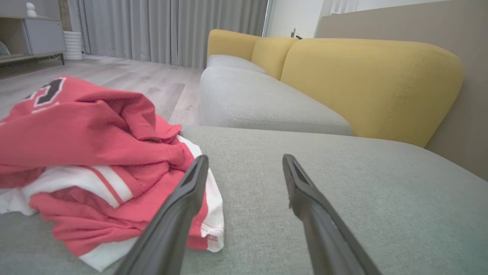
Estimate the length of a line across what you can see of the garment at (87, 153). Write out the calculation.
Physical size ≈ 13.3 cm
Opposite edges: (41, 216), (134, 92)
Apparent size = sqrt((134 - 41)^2 + (216 - 92)^2) = 155 px
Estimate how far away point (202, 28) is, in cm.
318.1
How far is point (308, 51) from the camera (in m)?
1.24
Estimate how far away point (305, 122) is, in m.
0.68
